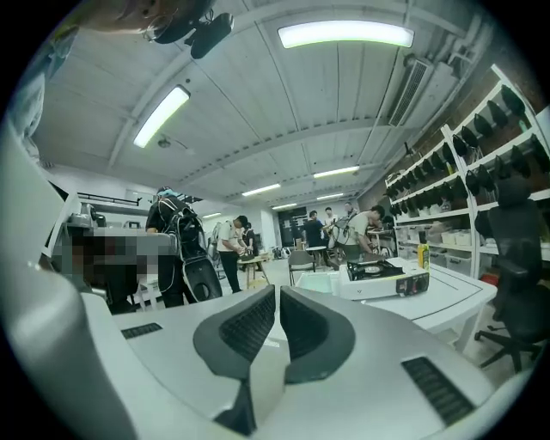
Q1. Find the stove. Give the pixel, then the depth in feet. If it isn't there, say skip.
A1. (382, 276), 1.4 feet

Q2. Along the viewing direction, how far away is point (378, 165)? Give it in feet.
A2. About 11.3 feet.

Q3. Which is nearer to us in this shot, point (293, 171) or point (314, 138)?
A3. Point (314, 138).

